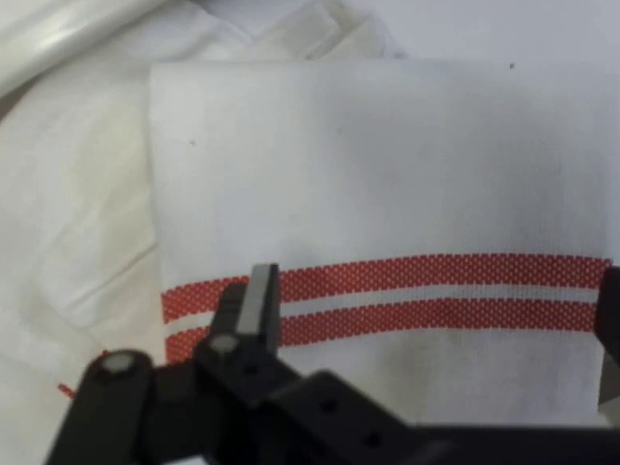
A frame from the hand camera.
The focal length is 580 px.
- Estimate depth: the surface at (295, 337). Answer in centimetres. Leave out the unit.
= 19.6
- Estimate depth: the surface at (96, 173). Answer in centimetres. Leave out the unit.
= 19.7
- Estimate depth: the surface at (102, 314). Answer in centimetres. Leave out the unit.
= 20.6
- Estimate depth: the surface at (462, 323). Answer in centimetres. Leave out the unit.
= 20.2
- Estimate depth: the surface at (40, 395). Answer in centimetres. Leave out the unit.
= 22.1
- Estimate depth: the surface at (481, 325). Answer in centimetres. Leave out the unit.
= 20.3
